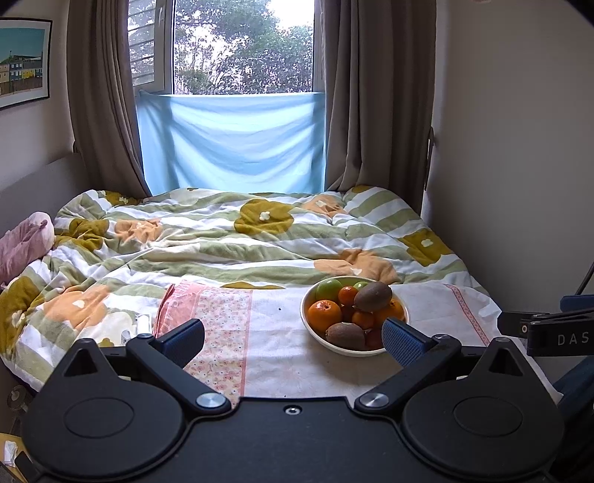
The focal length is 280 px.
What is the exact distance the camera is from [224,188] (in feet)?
5.491

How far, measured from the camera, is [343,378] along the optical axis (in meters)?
0.397

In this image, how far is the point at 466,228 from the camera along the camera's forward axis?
116.2 centimetres

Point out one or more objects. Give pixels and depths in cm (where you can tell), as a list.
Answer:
- white bowl [316, 331]: 46.2 cm
- flowered striped duvet [223, 238]: 108.4 cm
- pink plush [22, 242]

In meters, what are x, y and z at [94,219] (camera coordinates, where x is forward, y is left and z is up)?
(1.105, 0.980, 0.191)

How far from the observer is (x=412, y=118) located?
1335 millimetres

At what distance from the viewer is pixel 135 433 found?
0.044 metres

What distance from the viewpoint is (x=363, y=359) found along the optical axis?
42.7 cm

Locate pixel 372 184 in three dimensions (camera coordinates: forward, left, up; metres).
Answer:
(1.421, -0.428, 0.397)

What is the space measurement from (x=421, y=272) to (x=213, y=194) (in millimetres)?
1023

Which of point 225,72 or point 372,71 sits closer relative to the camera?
point 372,71

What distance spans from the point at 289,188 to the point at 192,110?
31.07 inches

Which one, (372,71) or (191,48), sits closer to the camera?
(372,71)

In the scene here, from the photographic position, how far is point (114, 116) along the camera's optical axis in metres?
1.195

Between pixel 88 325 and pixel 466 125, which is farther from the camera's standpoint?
pixel 466 125

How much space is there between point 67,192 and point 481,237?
2.121 m

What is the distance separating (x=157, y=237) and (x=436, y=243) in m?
1.165

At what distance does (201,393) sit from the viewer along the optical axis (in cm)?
6.4
